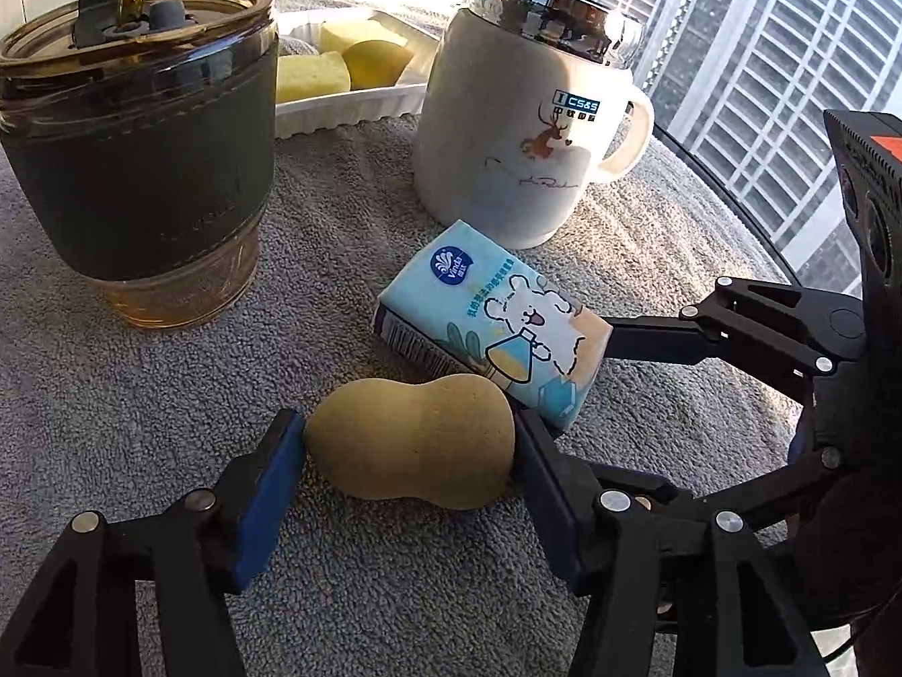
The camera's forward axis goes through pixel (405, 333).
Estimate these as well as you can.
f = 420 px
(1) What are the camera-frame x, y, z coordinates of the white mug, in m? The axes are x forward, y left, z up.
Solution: (0.129, -0.045, 0.080)
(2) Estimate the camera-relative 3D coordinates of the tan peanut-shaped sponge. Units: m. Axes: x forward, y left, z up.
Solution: (0.101, -0.008, -0.033)
